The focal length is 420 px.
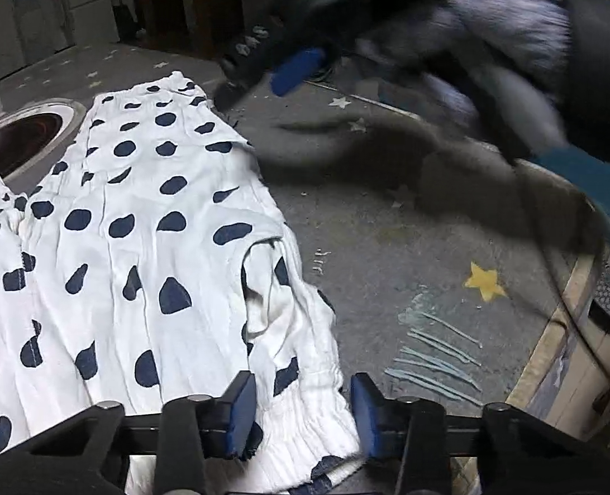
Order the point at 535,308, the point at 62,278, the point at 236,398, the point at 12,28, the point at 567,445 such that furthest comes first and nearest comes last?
1. the point at 12,28
2. the point at 62,278
3. the point at 535,308
4. the point at 236,398
5. the point at 567,445

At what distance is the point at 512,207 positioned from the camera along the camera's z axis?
259 millimetres

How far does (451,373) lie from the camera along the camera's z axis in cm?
17.1

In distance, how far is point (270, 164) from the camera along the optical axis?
12.14 inches

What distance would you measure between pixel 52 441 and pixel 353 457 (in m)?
0.11

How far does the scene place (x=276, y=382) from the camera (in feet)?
0.51

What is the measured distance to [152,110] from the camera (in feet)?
1.32

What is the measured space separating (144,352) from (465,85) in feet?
0.65

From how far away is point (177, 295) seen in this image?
18.9 centimetres

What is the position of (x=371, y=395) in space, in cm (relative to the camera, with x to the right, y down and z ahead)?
(1.9, 4.3, 11.4)

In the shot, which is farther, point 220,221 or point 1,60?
point 1,60

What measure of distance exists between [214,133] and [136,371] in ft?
0.78

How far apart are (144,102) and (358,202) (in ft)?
0.97

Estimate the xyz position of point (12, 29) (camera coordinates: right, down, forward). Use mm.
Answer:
(-3107, -2432, 3176)

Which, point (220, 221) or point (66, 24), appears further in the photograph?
point (66, 24)

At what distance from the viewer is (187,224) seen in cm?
23.7

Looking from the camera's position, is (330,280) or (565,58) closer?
(565,58)

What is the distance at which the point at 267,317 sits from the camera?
182 millimetres

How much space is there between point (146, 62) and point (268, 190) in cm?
49.2

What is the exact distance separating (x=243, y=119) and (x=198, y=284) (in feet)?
0.75

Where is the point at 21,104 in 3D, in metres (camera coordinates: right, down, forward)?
(-0.479, -0.255, 0.558)

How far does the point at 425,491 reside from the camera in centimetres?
6.0

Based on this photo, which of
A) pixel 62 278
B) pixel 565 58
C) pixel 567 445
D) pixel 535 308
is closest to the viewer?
pixel 567 445
